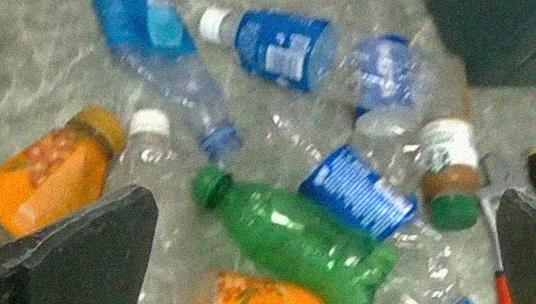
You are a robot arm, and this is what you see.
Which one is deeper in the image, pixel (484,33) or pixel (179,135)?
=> Pixel (484,33)
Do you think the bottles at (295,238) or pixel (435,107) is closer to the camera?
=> The bottles at (295,238)
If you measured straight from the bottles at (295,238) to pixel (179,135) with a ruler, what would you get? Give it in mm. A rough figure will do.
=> 131 millimetres
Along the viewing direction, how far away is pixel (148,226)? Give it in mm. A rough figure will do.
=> 152 millimetres
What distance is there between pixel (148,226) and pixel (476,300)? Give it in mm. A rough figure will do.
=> 425 millimetres
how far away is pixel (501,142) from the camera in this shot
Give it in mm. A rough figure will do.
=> 604 millimetres
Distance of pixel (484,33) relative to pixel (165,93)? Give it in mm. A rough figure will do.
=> 316 millimetres
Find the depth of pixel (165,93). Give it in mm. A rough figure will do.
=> 503 millimetres
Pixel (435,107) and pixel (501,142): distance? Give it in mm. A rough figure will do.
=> 113 millimetres
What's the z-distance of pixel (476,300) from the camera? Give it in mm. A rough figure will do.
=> 507 millimetres
